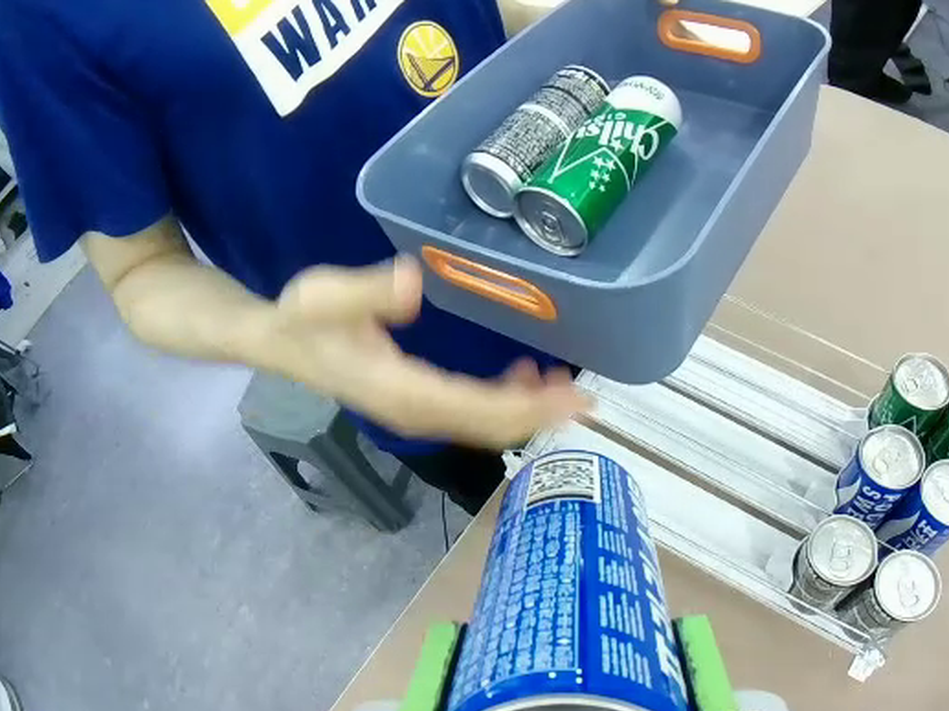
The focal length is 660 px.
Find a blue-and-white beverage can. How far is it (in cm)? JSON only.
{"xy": [566, 618], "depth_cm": 12.2}
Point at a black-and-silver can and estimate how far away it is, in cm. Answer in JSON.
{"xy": [533, 138], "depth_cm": 38.4}
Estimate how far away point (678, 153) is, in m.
0.44
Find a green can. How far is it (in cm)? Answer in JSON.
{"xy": [597, 162], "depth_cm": 37.8}
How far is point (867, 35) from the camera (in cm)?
165.1
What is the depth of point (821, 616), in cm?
52.2
